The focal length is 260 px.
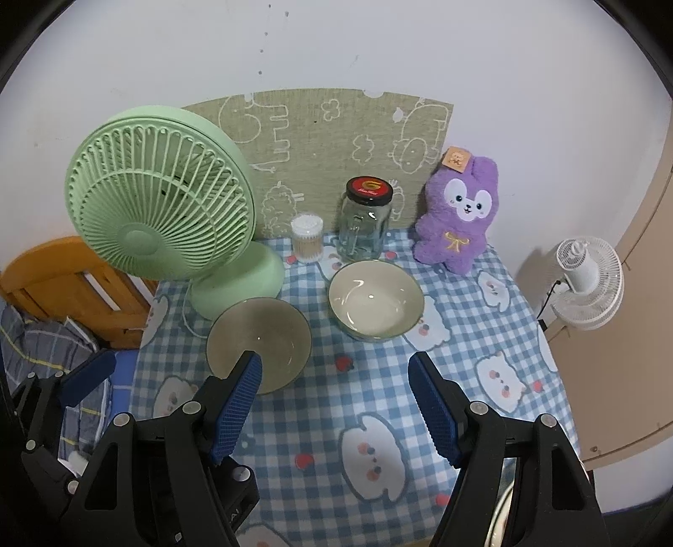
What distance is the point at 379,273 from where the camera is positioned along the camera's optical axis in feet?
1.219

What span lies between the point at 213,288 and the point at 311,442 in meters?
0.276

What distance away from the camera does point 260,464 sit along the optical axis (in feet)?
0.830

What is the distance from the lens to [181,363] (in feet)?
1.069

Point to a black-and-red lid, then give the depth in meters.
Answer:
(369, 189), 0.364 meters

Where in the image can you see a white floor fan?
(587, 282)

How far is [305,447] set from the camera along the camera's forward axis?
0.272 metres

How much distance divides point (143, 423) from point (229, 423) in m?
0.034

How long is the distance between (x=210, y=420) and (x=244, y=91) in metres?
0.392

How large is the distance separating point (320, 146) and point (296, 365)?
1.060ft

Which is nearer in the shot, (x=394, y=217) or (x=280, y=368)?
(x=280, y=368)

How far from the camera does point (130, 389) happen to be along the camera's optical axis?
537 mm

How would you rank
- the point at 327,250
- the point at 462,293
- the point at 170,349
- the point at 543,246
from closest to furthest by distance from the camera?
1. the point at 170,349
2. the point at 462,293
3. the point at 327,250
4. the point at 543,246

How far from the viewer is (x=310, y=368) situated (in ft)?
1.110

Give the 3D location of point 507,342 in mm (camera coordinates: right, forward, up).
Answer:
(296, 366, -91)

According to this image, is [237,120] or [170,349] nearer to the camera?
[237,120]

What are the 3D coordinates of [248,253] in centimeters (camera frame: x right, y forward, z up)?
(-15.2, 43.9, 6.3)

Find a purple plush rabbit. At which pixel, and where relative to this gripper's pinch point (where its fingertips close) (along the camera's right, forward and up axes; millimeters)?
[457,217], offset (203, 258, 156)

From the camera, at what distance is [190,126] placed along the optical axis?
0.138m

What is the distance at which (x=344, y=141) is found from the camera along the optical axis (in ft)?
1.195
